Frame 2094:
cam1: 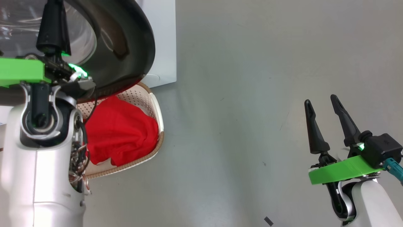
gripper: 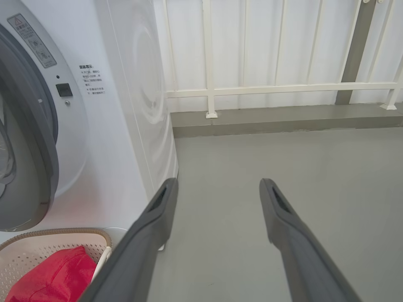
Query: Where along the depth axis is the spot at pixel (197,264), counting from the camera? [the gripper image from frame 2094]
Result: About 53.2 centimeters.
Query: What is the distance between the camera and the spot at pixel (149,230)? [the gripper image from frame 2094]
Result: 7.0 centimeters or so.
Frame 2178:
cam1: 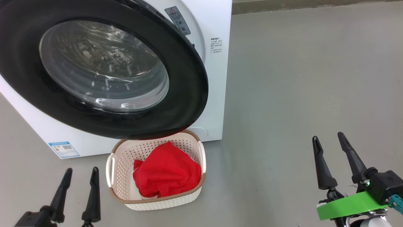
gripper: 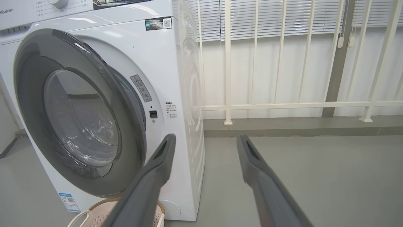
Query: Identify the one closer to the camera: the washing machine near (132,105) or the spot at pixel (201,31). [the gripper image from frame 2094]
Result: Going with the washing machine near (132,105).
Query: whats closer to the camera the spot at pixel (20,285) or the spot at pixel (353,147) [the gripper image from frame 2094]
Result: I'd say the spot at pixel (20,285).
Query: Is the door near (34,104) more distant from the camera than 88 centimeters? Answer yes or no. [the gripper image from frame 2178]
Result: No
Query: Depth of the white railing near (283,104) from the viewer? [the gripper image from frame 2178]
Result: Roughly 119.9 centimeters.
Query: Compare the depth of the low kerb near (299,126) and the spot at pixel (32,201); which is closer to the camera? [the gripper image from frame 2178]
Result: The closer one is the spot at pixel (32,201).
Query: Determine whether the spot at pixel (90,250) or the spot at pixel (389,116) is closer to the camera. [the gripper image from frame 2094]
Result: That's the spot at pixel (90,250).
